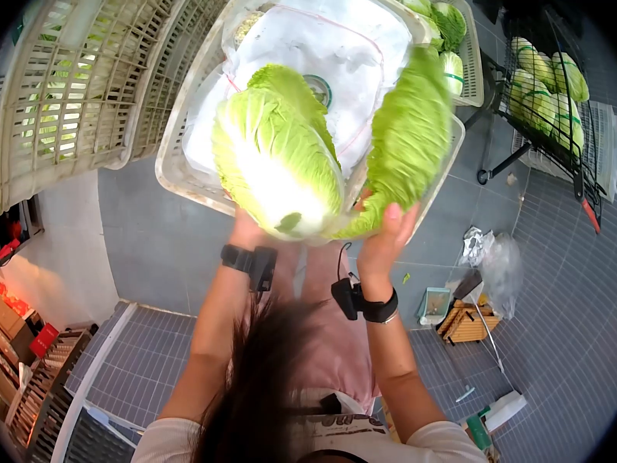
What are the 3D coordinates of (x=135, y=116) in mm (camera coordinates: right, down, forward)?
(-365, -248, 361)

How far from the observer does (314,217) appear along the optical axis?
27.1 centimetres

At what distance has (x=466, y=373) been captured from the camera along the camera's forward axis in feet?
4.162

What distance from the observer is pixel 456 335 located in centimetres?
159.5

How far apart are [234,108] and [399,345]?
1.308ft

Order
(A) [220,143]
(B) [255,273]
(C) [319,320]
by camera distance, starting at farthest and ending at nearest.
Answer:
(C) [319,320] → (B) [255,273] → (A) [220,143]

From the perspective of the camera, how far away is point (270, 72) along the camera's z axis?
0.985 feet

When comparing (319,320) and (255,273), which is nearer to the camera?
(255,273)

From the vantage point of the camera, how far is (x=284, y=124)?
23.2 cm

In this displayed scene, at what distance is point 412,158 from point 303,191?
4.69 inches

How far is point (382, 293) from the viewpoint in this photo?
29.5 cm

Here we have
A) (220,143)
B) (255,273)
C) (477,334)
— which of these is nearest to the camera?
(220,143)

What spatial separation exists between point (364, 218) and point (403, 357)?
0.814 feet

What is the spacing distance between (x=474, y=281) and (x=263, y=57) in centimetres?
188.0

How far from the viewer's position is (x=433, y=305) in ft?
5.423

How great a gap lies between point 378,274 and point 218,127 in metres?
0.268

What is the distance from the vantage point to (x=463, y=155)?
124.2cm

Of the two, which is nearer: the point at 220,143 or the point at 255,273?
the point at 220,143

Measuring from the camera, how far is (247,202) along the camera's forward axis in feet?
0.931

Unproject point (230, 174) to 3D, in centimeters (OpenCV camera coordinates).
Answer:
(-9.2, -6.8, 26.7)

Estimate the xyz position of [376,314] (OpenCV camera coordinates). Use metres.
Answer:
(0.095, 0.113, 0.305)

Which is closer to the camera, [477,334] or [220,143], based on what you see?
[220,143]

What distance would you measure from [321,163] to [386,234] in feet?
0.339
